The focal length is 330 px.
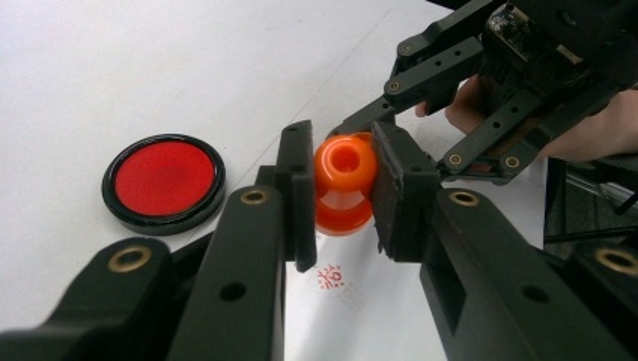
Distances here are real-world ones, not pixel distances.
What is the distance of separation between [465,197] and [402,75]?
0.098 metres

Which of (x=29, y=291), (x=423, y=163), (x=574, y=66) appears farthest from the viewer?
(x=29, y=291)

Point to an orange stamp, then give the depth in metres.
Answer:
(343, 184), 0.101 metres

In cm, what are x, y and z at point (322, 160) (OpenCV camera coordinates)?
(0.1, -0.6, 10.2)

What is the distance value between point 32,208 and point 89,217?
0.031 m

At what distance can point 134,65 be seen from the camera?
267 millimetres

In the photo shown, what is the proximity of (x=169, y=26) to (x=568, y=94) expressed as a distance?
31.9 centimetres

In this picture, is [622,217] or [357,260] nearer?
[357,260]

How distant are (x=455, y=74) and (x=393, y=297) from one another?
0.124 metres

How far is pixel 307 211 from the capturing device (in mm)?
86

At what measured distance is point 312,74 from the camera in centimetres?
29.7

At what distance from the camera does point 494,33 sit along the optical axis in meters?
0.148

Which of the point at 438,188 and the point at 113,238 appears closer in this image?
the point at 438,188

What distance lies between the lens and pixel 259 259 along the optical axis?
60 millimetres

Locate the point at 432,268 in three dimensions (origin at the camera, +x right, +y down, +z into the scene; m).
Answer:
(0.029, 0.022, 0.083)

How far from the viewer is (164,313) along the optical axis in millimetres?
60

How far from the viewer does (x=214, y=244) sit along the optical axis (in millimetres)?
63

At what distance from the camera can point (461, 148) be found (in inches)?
5.60
